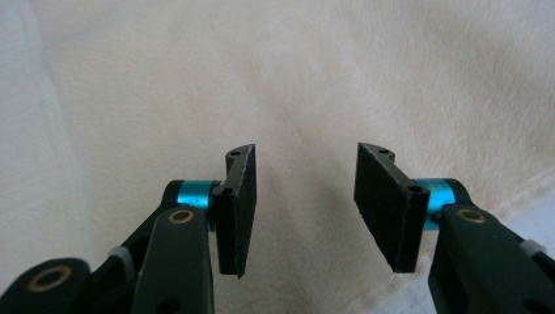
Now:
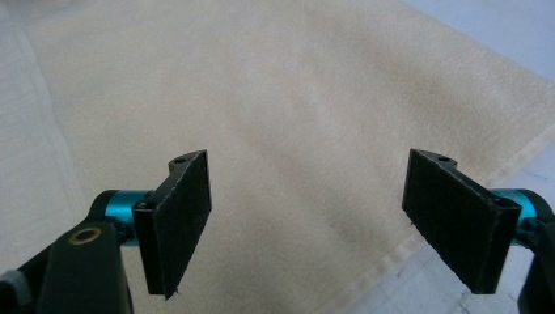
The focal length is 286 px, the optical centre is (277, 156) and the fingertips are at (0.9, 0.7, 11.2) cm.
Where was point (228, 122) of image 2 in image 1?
[244, 81]
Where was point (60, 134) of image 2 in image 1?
[50, 81]
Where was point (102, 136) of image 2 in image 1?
[99, 88]
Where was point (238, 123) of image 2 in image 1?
[257, 83]
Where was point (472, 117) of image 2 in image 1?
[548, 95]
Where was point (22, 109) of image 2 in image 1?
[9, 50]
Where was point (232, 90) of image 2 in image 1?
[251, 44]
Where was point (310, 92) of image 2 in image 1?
[344, 53]
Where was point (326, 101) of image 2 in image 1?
[362, 65]
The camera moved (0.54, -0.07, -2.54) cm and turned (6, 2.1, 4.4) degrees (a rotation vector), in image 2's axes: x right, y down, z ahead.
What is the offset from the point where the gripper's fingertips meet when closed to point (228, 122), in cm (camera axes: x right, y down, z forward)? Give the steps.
In image 1: (244, 81)
Lens distortion: small
With the camera's turn undone = (244, 81) rotated by (-6, -2.1, -4.4) degrees = (230, 115)
Shift in y = 115 − 122 = -7 px, too small to triangulate
Estimated depth ≈ 17.7 cm
Right of the camera = (x − centre x) × depth ÷ focal length = (228 − 277) × 17.7 ÷ 286 = -3.0 cm
Down from the camera = (y − centre y) × depth ÷ focal length = (122 − 156) × 17.7 ÷ 286 = -2.1 cm
Offset = (right, down, depth) − fingertips = (-3.0, -2.1, 17.7) − (0.9, 0.7, 11.2) = (-3.9, -2.8, 6.5) cm
If I closed now, would that point be between the fingertips? no
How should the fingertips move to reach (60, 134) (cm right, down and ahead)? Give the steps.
In image 1: (50, 81)
Lens distortion: small
With the camera's turn undone = (50, 81) rotated by (-6, -2.1, -4.4) degrees = (33, 129)
Shift in x = 33 − 60 = -27 px
Pixels from centre = 33 − 277 = -244 px
Depth = (focal length × move right − pixels from centre × move ahead) ÷ shift = (286 × 0.54 − (-244) × (-2.54)) ÷ (-27) = (154.44 − 619.76) ÷ (-27) = -465.32 ÷ (-27) = 17.2 cm
Right of the camera ≈ -13.2 cm
Down from the camera ≈ -1.4 cm
Offset = (right, down, depth) − fingertips = (-13.2, -1.4, 17.2) − (0.9, 0.7, 11.2) = (-14.1, -2.1, 6.0) cm
If I closed now, would that point be between the fingertips? no
